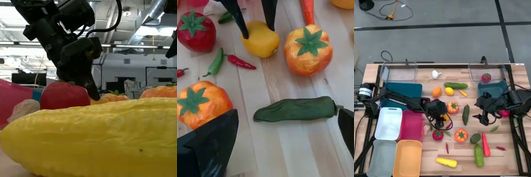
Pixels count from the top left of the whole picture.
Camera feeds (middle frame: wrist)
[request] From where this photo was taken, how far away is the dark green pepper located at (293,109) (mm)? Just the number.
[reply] 237
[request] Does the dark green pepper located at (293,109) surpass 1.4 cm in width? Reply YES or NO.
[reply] YES.
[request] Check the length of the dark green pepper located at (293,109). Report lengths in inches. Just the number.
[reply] 5.4
